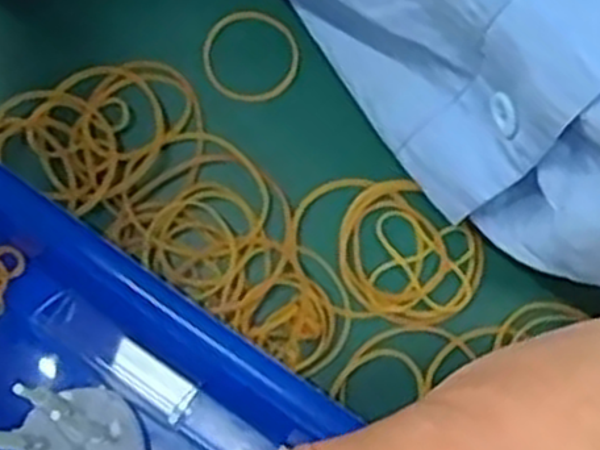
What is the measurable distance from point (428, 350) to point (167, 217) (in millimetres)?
97

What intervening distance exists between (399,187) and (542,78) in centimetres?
10.6

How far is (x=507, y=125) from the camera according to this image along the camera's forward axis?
26.7 cm

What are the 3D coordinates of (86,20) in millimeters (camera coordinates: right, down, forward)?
(-76, -73, 356)

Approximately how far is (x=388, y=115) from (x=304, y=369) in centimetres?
8.7

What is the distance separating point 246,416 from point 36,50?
0.486 ft

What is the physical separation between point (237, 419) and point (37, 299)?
7.6 cm

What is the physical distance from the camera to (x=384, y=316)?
1.058ft

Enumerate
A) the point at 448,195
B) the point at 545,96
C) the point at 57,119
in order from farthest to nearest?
1. the point at 57,119
2. the point at 448,195
3. the point at 545,96

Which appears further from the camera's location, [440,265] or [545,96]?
[440,265]

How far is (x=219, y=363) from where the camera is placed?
0.319m

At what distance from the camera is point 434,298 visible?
1.068 ft

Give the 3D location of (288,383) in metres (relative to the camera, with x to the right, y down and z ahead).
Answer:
(-0.004, 0.051, 0.319)

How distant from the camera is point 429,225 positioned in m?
0.329

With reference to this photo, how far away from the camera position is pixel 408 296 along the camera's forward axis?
0.322 metres

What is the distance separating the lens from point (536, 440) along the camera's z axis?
0.619 feet

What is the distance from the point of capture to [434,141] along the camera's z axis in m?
0.303

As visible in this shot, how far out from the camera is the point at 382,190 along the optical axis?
1.087 feet

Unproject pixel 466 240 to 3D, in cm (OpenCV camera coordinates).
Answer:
(5.5, 0.5, 32.7)

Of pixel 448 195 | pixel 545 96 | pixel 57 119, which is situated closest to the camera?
pixel 545 96

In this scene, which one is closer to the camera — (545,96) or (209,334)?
(545,96)

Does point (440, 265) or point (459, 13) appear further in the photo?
point (440, 265)

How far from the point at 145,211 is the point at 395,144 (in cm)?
8.6
